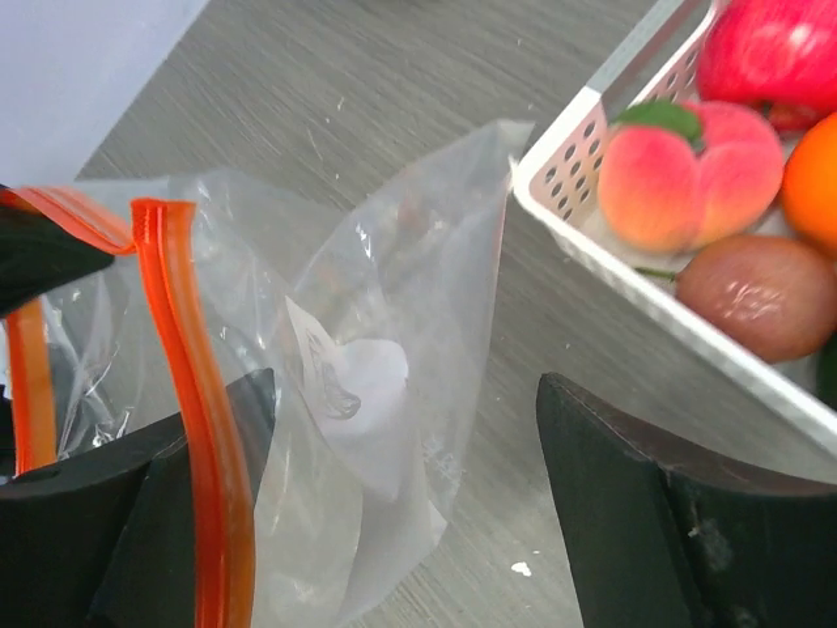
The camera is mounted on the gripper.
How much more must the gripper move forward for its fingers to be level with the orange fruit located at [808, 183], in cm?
10.9 cm.
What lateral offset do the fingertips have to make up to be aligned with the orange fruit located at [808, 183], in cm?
17.9 cm to the right.
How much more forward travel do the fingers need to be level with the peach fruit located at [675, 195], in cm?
11.4 cm.
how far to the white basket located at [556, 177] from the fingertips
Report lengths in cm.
16.6 cm.
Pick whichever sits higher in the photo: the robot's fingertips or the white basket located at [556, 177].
The white basket located at [556, 177].
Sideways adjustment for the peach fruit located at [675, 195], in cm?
12.5 cm to the right.
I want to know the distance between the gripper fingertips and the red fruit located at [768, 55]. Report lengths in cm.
23.2 cm.
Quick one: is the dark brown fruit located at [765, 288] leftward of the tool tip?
No.
